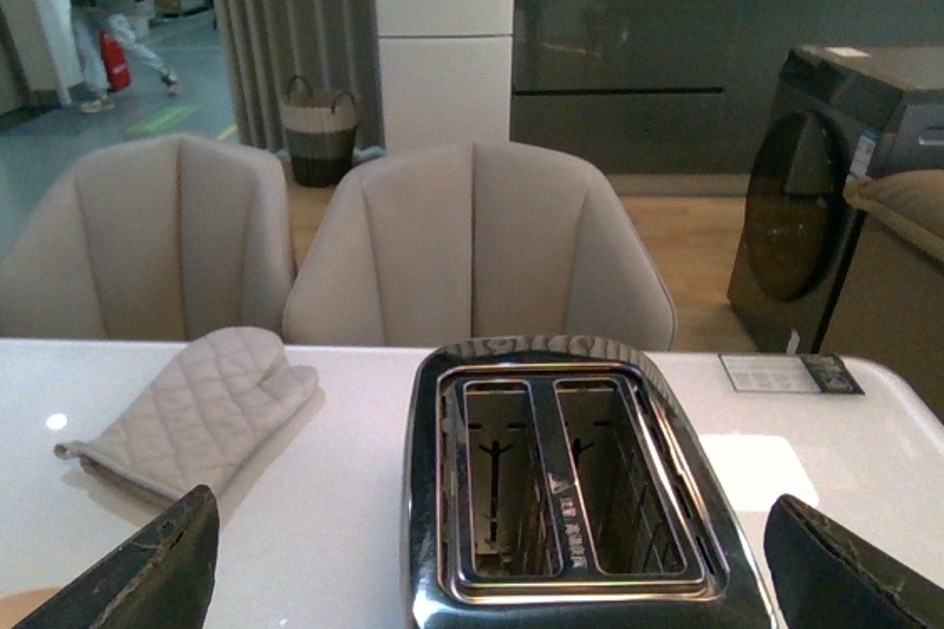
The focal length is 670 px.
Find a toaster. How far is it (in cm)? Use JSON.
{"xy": [591, 613], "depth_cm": 26.2}
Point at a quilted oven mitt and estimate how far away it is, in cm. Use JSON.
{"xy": [228, 389], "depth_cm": 68.4}
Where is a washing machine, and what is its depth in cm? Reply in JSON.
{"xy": [892, 118], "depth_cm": 147.4}
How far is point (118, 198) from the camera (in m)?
0.99
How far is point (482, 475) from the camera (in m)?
0.44
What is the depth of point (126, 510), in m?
0.58
